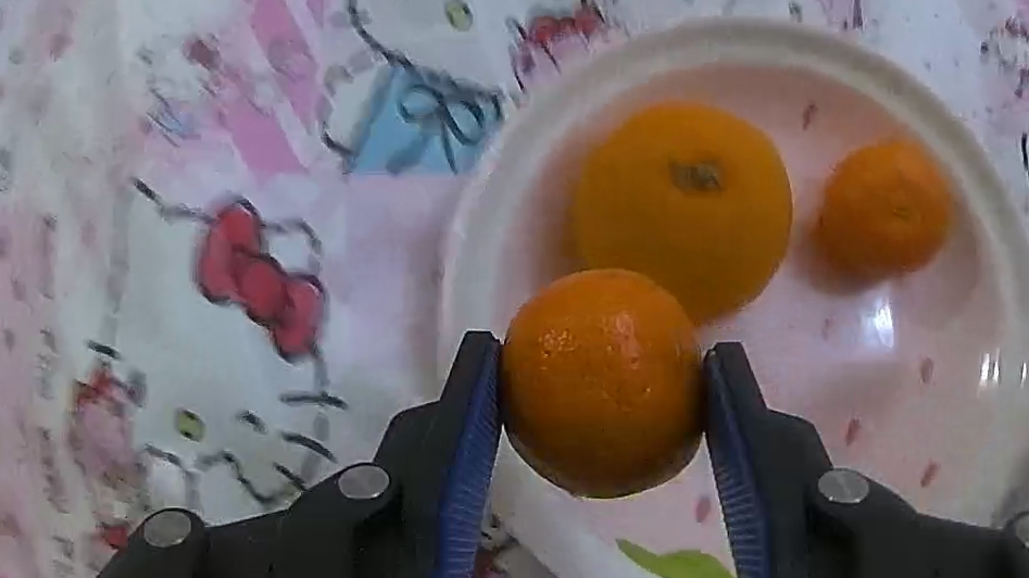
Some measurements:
Question: would the larger orange fruit at (681, 205) travel farther from the camera or closer to it on its way to the small dimpled mandarin?
Answer: Closer.

Question: Is a finger opening of 8cm wide enough for the small dimpled mandarin?
Answer: Yes.

Question: Which horizontal direction in the frame leads the larger orange fruit at (681, 205) to the white plate at (1016, 254)?
Answer: Right.

